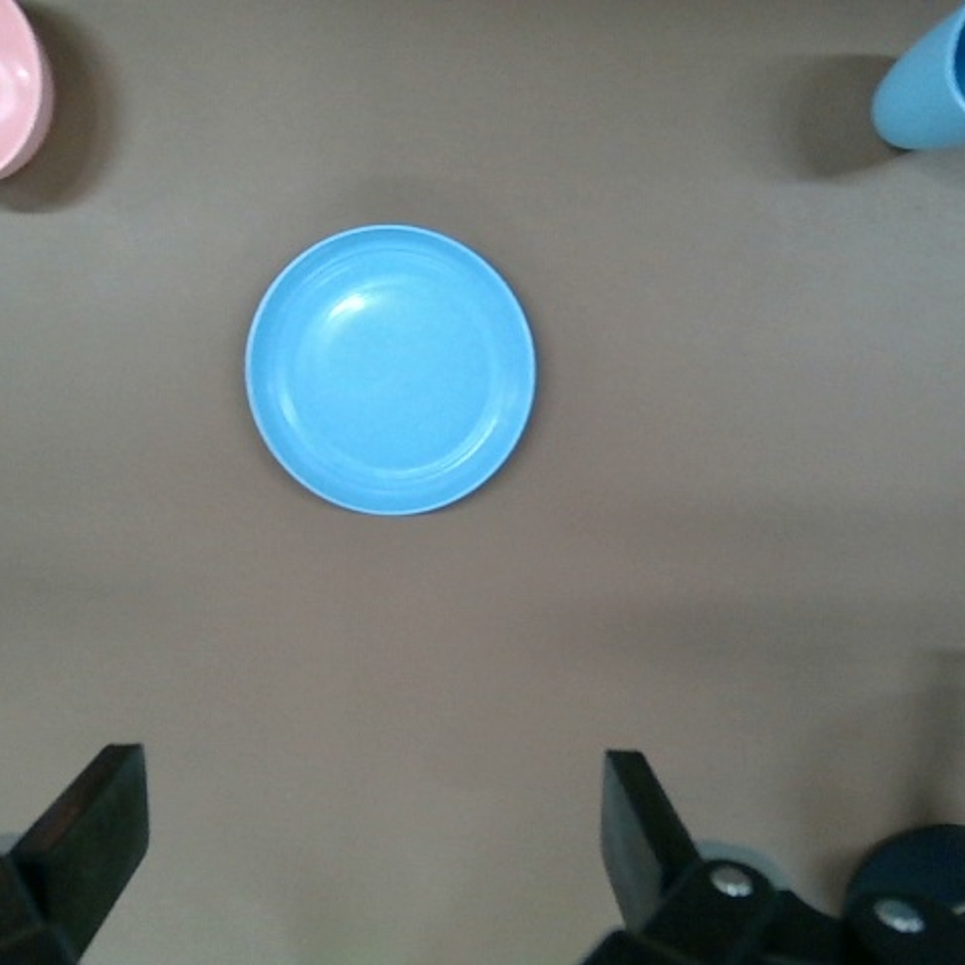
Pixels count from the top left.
the blue plate @ (x=391, y=356) distance from fingertips: 42 cm
